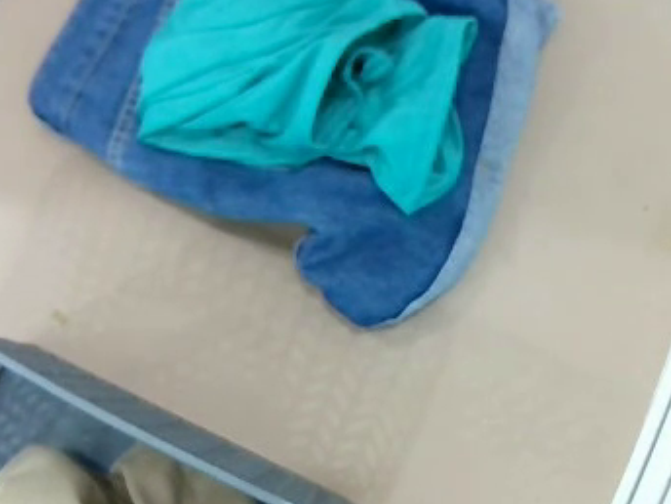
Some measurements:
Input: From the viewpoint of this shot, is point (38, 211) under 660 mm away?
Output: yes
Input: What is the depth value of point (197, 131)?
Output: 445 mm
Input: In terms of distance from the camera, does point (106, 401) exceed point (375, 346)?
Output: no
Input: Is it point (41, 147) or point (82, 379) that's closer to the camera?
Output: point (82, 379)
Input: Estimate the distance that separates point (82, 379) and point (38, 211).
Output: 147 mm
